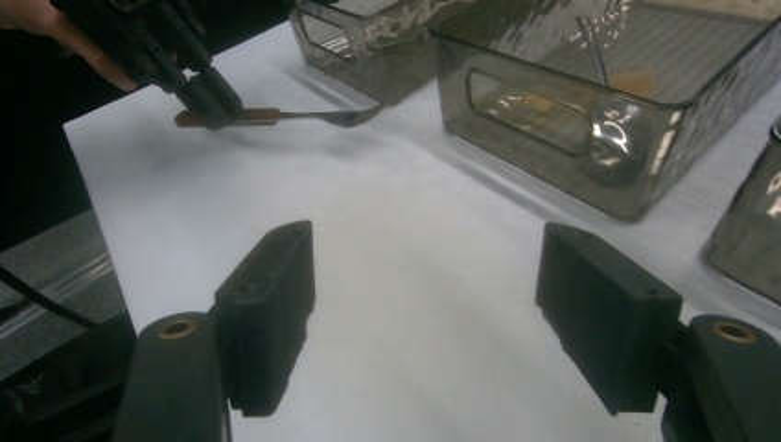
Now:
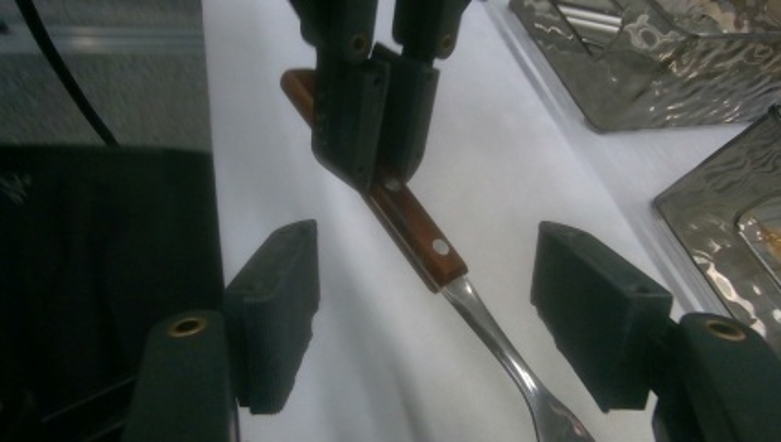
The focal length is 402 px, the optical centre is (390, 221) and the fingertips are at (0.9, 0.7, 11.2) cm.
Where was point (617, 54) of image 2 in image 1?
[360, 56]
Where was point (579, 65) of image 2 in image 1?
[354, 72]
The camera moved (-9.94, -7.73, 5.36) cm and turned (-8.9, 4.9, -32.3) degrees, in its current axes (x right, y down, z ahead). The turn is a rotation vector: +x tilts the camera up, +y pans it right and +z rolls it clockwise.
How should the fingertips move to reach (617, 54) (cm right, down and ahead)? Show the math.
In image 1: (360, 56)
Lens distortion: small
Without the rotation = (360, 56) rotated by (8.9, -4.9, 32.3) degrees = (442, -19)
Disparity in x = 442 - 617 = -175 px
Pixels from centre = 442 - 390 = 52 px
Depth = (focal length * move right - pixels from centre * move ahead) / disparity = (402 * (-9.94) - 52 * 5.36) / (-175) = (-3995.88 - 278.72) / (-175) = -4274.6 / (-175) = 24.4 cm
Right of the camera ≈ 13.9 cm
Down from the camera ≈ -10.3 cm
Offset = (right, down, depth) - fingertips = (13.9, -10.3, 24.4) - (0.9, 0.7, 11.2) = (13.0, -11.0, 13.2) cm
If I closed now, would that point be between the fingertips? no
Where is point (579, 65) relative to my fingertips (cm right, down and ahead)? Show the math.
In image 1: (354, 72)
Lens distortion: small
Without the rotation = (354, 72) rotated by (8.9, -4.9, 32.3) degrees = (427, -7)
Disparity in x = 427 - 579 = -152 px
Pixels from centre = 427 - 390 = 37 px
Depth = (focal length * move right - pixels from centre * move ahead) / disparity = (402 * (-9.94) - 37 * 5.36) / (-152) = (-3995.88 - 198.32) / (-152) = -4194.2 / (-152) = 27.6 cm
Right of the camera ≈ 13.1 cm
Down from the camera ≈ -10.8 cm
Offset = (right, down, depth) - fingertips = (13.1, -10.8, 27.6) - (0.9, 0.7, 11.2) = (12.2, -11.5, 16.4) cm
If I closed now, would that point be between the fingertips? no
